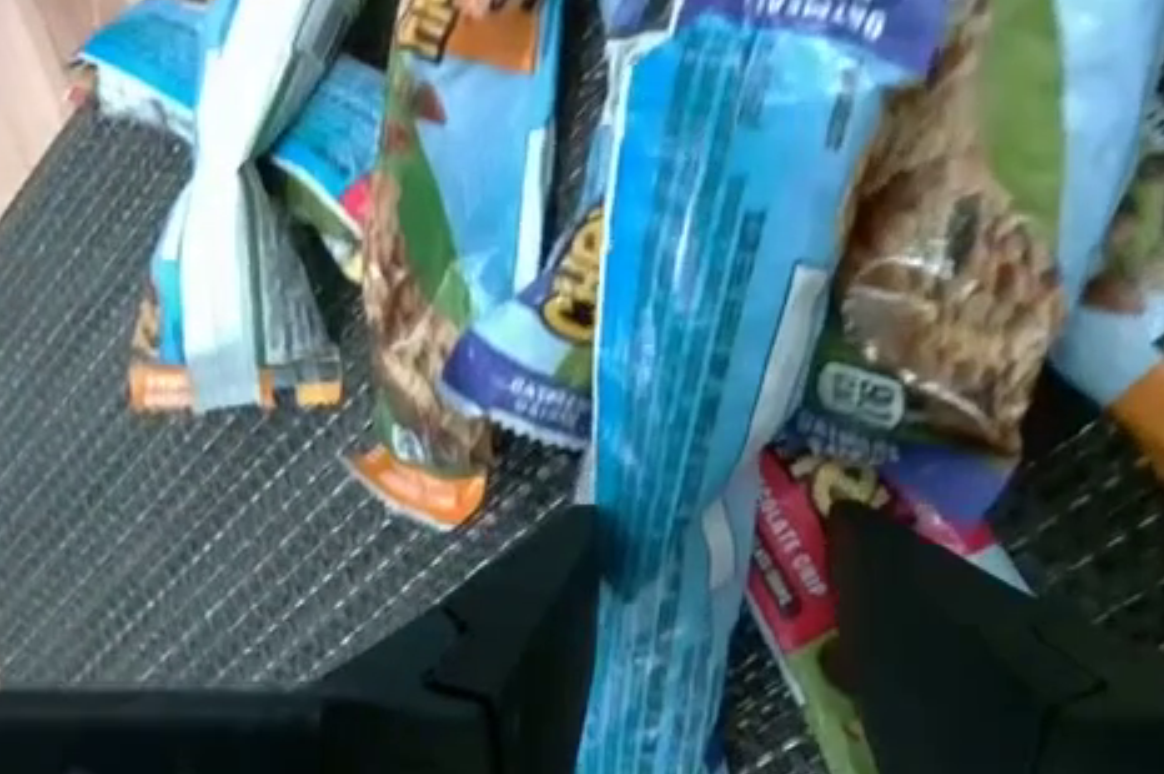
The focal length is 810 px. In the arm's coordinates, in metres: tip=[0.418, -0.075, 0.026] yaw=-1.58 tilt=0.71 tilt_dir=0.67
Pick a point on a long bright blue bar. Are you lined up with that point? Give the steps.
Long bright blue bar: pixel (700, 373)
Where the gripper would land if it went straight down: (720, 544)
Offset right in the image ≈ 0.009 m, after correcting for the viewing angle (in raw pixels, the point is left of the landing spot)
Offset up in the image ≈ 0.018 m
Image right, in the arm's axes = (cos(yaw), sin(yaw)) = (cos(-1.58), sin(-1.58)) = (-0.009, -1.000)
Image up, in the arm's axes = (-sin(yaw), cos(yaw)) = (1.000, -0.009)
Move = offset right · image right + offset up · image up = 0.009 · (-0.009, -1.000) + 0.018 · (1.000, -0.009) = (0.018, -0.009) m
New position = tip + move = (0.418, -0.075) + (0.018, -0.009) = (0.436, -0.084) m
Length of the move = √(0.018² + (-0.009)²) = 0.02012 m
Lined up (within 0.02 m)? 0.02012 ≥ 0.02, so no
